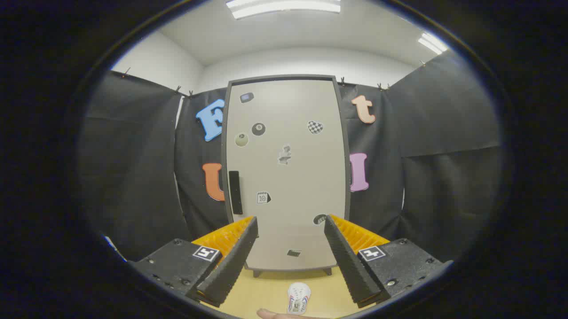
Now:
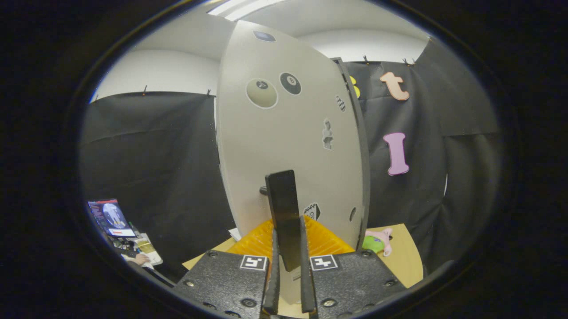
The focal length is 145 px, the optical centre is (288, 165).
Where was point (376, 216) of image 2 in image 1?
hidden
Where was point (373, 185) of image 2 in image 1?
hidden
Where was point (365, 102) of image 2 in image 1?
hidden
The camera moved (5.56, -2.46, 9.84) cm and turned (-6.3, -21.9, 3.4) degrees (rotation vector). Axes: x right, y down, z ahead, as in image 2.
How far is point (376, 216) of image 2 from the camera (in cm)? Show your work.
Match in image 1: hidden, so can't triangulate
Depth by eye ~ 85.5 cm
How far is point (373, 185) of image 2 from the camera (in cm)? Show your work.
Match in image 1: hidden, so can't triangulate
Depth by eye ~ 84.6 cm
